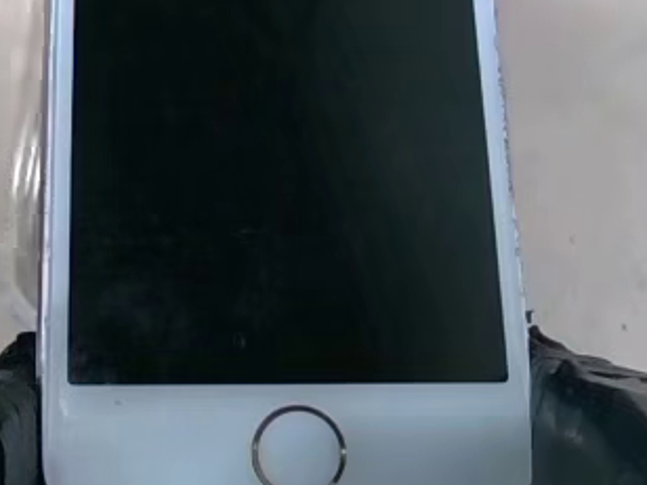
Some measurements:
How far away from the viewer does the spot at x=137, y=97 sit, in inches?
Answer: 3.7 in.
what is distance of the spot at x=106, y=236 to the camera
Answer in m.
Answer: 0.089 m.
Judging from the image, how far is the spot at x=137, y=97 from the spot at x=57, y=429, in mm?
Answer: 38 mm.
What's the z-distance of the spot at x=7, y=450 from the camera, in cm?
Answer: 7.2 cm.
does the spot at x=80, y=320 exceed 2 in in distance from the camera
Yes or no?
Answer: Yes.
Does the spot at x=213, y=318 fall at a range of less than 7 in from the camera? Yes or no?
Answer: Yes.
